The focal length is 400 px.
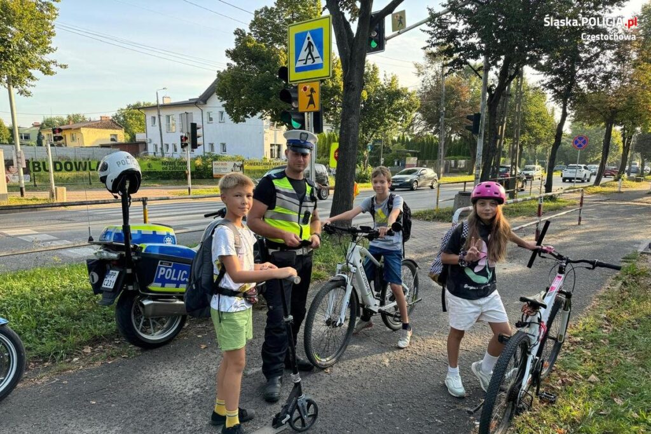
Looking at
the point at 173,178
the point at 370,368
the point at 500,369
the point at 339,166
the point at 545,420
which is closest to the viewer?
the point at 500,369

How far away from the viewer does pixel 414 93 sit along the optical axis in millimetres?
35906

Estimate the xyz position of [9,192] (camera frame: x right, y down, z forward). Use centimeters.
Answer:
(-1559, -122, 1994)

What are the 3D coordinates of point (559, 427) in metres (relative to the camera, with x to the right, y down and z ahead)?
(1.65, 1.48, 2.85)

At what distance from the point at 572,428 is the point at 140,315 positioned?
372 centimetres

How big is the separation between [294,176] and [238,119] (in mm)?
30031

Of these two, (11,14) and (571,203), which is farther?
(571,203)

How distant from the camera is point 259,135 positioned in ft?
141

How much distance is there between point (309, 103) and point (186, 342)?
14.0 ft

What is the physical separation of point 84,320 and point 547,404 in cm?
443

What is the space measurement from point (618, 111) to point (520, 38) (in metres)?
18.1

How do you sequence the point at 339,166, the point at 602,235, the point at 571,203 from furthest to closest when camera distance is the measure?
the point at 571,203, the point at 602,235, the point at 339,166

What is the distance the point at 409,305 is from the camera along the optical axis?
478cm

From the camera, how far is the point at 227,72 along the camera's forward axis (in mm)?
30172

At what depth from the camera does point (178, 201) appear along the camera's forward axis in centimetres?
2230

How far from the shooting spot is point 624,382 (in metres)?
3.34

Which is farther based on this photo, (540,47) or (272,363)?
(540,47)

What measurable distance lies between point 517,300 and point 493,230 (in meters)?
3.13

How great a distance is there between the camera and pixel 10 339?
3025 millimetres

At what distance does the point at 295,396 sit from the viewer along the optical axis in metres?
2.72

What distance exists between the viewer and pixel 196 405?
308 centimetres

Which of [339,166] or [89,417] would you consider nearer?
[89,417]

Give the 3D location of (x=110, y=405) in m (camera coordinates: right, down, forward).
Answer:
(-1.62, 1.43, 3.05)
